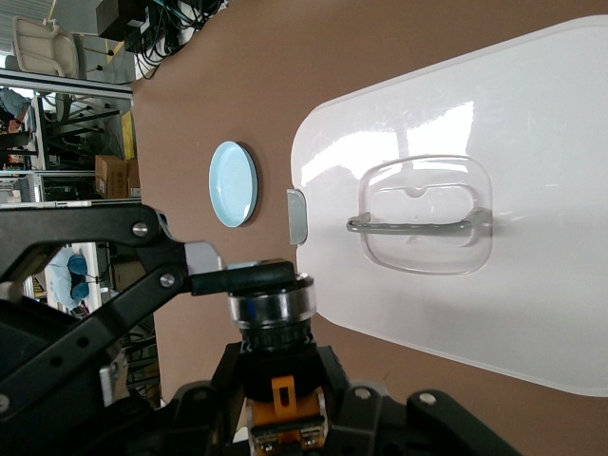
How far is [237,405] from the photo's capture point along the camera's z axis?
0.460ft

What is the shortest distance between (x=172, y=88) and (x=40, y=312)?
3.345ft

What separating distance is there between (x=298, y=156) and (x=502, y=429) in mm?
390

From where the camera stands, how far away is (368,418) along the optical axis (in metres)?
0.103

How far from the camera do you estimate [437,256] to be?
297mm

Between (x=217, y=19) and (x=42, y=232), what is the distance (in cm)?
83.9

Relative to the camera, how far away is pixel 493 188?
259 millimetres

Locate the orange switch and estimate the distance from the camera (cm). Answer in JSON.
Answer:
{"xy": [285, 401], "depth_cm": 14.2}

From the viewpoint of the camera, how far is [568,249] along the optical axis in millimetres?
228

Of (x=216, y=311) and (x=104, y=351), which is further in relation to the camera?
(x=216, y=311)

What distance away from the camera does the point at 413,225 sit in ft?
0.996

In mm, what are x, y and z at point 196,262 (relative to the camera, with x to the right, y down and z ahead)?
(-42, 13, 140)

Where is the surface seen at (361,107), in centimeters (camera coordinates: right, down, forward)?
(5.1, -11.2, 33.9)

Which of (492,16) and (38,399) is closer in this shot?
(38,399)

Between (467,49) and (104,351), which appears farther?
(467,49)

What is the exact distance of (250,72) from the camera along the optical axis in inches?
28.72

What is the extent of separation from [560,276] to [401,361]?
32.5 cm

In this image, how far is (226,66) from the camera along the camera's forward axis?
0.796 m
